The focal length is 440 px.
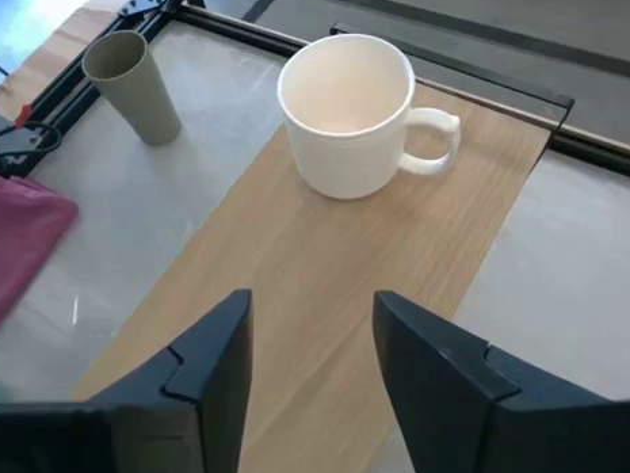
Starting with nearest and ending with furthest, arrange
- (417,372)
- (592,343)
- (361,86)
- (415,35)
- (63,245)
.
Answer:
(417,372)
(361,86)
(592,343)
(63,245)
(415,35)

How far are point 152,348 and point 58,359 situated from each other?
0.23 meters

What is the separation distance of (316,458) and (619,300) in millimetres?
348

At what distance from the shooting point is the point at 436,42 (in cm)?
174.0

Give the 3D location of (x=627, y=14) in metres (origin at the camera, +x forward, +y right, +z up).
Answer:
(1.710, 1.159, 0.827)

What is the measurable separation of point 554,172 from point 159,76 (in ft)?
1.53

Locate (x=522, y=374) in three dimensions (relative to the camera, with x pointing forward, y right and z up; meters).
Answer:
(0.070, 0.031, -0.021)

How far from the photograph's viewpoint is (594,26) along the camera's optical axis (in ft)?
5.59

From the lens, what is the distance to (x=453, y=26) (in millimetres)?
1771

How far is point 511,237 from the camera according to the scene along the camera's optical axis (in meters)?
0.48

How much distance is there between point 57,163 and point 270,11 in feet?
5.25

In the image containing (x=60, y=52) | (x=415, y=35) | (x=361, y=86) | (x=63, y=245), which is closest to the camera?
(x=361, y=86)

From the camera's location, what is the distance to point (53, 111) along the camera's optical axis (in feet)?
2.03

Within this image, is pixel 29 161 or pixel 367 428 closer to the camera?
pixel 367 428

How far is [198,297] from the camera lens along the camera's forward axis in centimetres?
32.0

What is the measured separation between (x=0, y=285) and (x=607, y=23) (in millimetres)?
2070

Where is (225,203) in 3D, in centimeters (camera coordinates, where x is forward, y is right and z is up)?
(35.3, -7.3, 2.6)

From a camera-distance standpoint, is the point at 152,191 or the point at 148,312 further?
the point at 152,191

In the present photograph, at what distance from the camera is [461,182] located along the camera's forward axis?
1.124ft

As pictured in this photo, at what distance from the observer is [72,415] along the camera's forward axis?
3.3 centimetres

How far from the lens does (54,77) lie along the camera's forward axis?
656mm

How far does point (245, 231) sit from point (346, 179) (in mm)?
87

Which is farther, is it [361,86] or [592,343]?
[592,343]
